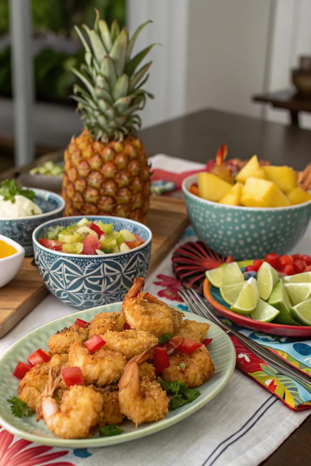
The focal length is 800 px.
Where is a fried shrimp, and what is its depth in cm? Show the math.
Pixel: (141, 393)
Edge pixels: (132, 358), (148, 421)
Apparent size = √((148 - 132)² + (421 - 358)²) = 65 px
Actual size ≈ 5.9 cm
Depth = focal length · actual size / apparent size = 800 · 5.9 / 65 = 72.6 cm
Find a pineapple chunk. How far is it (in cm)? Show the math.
Pixel: (262, 194)
Edge pixels: (242, 189), (288, 200)
Apparent size = √((288 - 242)² + (200 - 189)²) = 47 px
Actual size ≈ 6.2 cm
Depth = focal length · actual size / apparent size = 800 · 6.2 / 47 = 105.5 cm
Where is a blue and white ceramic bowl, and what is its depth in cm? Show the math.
Pixel: (92, 269)
Edge pixels: (40, 273), (149, 258)
Apparent size = √((149 - 40)² + (273 - 258)²) = 110 px
Actual size ≈ 12.7 cm
Depth = focal length · actual size / apparent size = 800 · 12.7 / 110 = 92.4 cm
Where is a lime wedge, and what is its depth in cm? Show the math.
Pixel: (281, 305)
Edge pixels: (276, 283), (286, 325)
Apparent size = √((286 - 276)² + (325 - 283)²) = 43 px
Actual size ≈ 4.8 cm
Depth = focal length · actual size / apparent size = 800 · 4.8 / 43 = 89.3 cm
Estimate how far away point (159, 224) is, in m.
1.163
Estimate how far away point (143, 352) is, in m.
0.745
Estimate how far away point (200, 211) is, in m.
1.062
